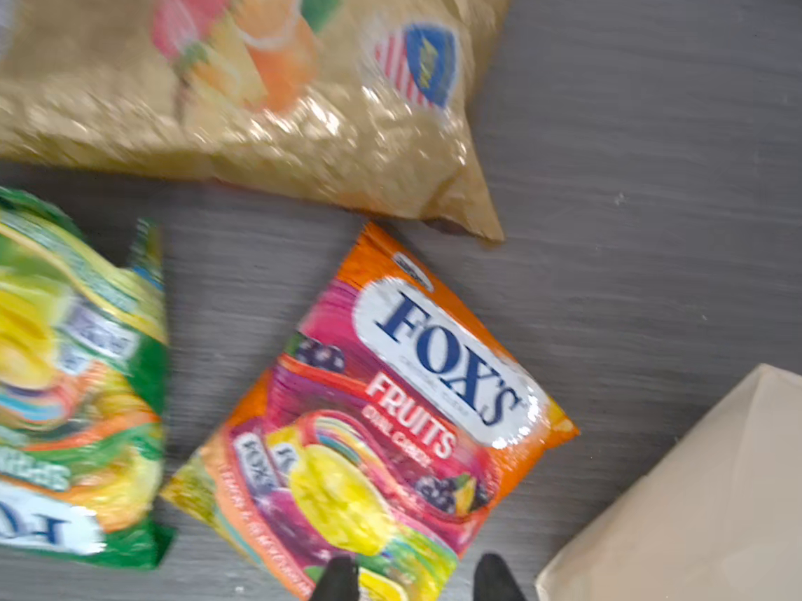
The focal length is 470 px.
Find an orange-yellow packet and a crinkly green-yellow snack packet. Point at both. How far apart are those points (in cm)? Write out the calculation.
Orange-yellow packet: at (391, 426), depth ≈ 20.0 cm
Crinkly green-yellow snack packet: at (13, 450), depth ≈ 18.8 cm
Offset across the image ≈ 15.1 cm
Depth offset = 20.0 − 18.8 = 1.2 cm
Distance = √(offset across the image² + depth offset²) = √(15.1² + 1.2²) = 15.1 cm
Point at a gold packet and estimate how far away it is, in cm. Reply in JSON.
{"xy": [265, 52], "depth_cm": 16.9}
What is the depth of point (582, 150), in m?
0.25
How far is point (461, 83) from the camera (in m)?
0.17
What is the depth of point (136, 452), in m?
0.20
